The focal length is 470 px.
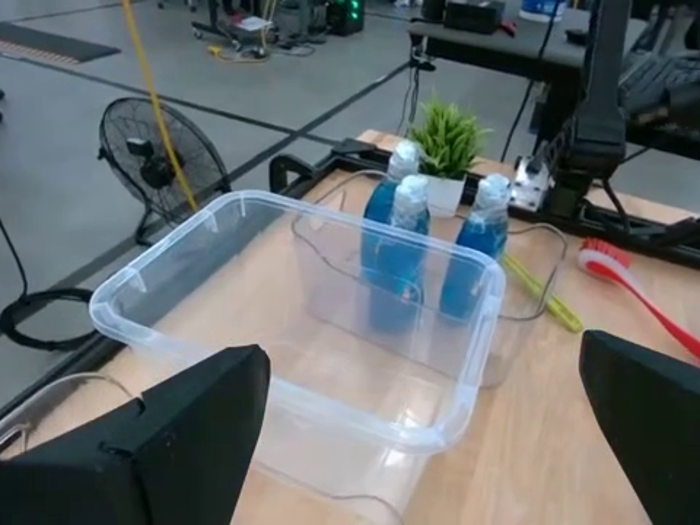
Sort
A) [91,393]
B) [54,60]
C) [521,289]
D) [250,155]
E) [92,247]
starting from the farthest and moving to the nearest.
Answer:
[54,60]
[250,155]
[92,247]
[521,289]
[91,393]

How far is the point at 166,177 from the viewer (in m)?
1.834

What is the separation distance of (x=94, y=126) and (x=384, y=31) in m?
3.467

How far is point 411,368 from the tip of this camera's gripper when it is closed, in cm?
37.0

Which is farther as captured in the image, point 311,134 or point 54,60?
point 54,60

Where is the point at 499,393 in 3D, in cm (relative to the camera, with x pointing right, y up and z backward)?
(14.5, -12.6, -44.6)

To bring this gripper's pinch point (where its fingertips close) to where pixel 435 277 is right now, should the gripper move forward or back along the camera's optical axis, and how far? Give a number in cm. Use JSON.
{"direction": "forward", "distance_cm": 29.4}

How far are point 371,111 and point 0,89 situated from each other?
2483mm

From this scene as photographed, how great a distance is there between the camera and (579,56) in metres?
0.936

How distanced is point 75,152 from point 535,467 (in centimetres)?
296.6

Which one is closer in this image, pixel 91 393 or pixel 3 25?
pixel 91 393

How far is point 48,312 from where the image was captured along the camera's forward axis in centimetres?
165.1

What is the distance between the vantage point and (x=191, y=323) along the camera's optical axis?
0.501m

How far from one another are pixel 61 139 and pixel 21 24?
9.280 ft

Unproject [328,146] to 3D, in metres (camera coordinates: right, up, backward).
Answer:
(-0.122, 0.700, -2.875)

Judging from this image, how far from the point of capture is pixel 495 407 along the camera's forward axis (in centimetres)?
43.4

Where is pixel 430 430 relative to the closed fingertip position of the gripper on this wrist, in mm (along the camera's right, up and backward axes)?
(27, -70, -142)

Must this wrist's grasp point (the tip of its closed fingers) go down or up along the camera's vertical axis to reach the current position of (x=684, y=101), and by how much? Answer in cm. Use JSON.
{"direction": "up", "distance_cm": 15.1}

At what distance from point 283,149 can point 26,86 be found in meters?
2.086

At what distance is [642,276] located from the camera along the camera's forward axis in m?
0.598

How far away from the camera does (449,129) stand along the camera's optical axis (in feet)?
2.027

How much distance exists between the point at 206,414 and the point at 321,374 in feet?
1.277

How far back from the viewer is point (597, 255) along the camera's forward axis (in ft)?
1.915

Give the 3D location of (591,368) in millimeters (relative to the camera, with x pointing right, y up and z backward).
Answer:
(52, -23, -99)

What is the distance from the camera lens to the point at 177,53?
14.063 ft

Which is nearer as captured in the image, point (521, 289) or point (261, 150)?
point (521, 289)

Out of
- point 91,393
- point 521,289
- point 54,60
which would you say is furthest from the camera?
point 54,60
